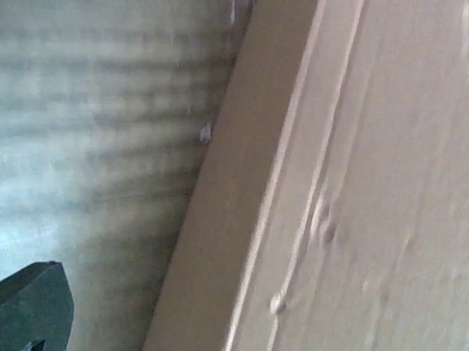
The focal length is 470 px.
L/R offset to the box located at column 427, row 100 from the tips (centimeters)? 4.6 centimeters to the right
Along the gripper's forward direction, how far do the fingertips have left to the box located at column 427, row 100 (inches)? ~2.3 inches
